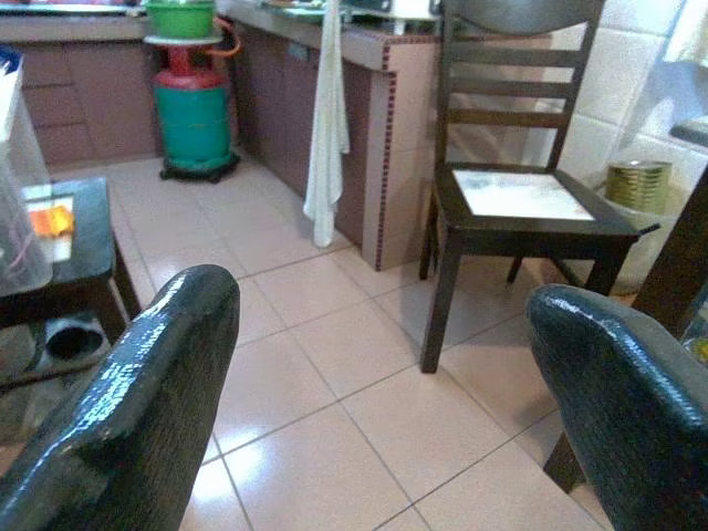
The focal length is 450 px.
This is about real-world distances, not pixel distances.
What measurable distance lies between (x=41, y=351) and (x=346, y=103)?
971 mm

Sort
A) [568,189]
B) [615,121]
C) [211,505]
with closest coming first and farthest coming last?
[211,505] → [568,189] → [615,121]

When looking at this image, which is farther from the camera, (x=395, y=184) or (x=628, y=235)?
(x=395, y=184)

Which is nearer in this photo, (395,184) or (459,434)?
(459,434)

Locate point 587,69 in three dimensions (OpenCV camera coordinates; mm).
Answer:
(653, -550, 1275)

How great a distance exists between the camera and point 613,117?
124.9 cm

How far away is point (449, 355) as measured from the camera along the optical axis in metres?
1.14

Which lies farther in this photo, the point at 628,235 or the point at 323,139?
the point at 323,139

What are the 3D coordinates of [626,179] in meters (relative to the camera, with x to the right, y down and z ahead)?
(0.657, -0.203, 1.098)

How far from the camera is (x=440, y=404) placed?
1021 mm

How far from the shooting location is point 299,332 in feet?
3.87

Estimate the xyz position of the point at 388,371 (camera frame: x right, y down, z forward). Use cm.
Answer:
(7.4, 26.3, 109.0)

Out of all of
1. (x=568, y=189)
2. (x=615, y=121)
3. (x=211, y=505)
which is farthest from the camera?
(x=615, y=121)

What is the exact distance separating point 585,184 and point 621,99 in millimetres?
239

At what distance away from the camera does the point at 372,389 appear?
1.04 meters

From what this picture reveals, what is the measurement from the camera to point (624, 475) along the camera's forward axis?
6.8cm

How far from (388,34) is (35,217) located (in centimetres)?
85.0

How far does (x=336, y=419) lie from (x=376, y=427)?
8.8 centimetres

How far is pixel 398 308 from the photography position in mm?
1273

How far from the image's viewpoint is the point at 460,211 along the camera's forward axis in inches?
37.01

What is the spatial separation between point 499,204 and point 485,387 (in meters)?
0.43

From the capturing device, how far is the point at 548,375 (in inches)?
3.66

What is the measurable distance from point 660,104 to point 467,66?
49.9 centimetres
